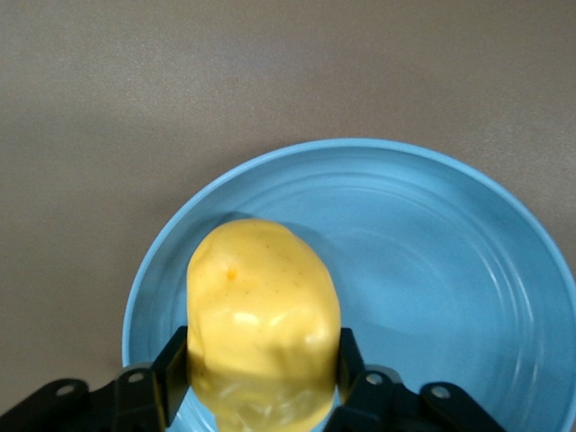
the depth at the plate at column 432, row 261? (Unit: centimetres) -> ~16.2 cm.
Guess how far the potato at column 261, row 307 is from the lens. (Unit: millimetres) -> ~122 mm.
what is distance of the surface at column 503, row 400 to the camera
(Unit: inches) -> ~6.5 in.
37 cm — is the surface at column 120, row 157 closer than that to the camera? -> Yep.
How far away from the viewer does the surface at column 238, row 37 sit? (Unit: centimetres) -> ~15.3 cm.
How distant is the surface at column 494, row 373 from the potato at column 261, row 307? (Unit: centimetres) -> ~12.5 cm.
